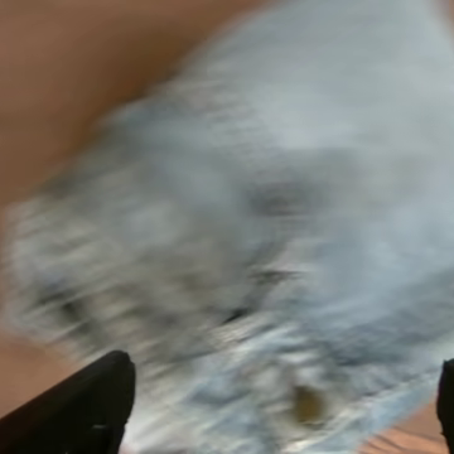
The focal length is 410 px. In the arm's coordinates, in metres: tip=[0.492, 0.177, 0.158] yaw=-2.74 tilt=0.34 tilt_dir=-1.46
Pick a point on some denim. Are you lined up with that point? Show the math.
Denim: at (291, 237)
Where the gripper would land: (261, 249)
Gap right in the image ≈ 0.018 m
Gap up in the image ≈ 0.007 m
Image right, in the arm's axes = (cos(yaw), sin(yaw)) = (cos(-2.74), sin(-2.74)) = (-0.920, -0.391)
Image up, in the arm's axes = (-sin(yaw), cos(yaw)) = (0.391, -0.920)
Move = gap right × image right + gap up × image up = 0.018 × (-0.920, -0.391) + 0.007 × (0.391, -0.920) = (-0.014, -0.013) m
New position = tip + move = (0.492, 0.177) + (-0.014, -0.013) = (0.478, 0.164) m
Length of the move = √((-0.014)² + (-0.013)²) = 0.019 m
Lined up (within 0.02 m)? 0.019 < 0.02, so yes
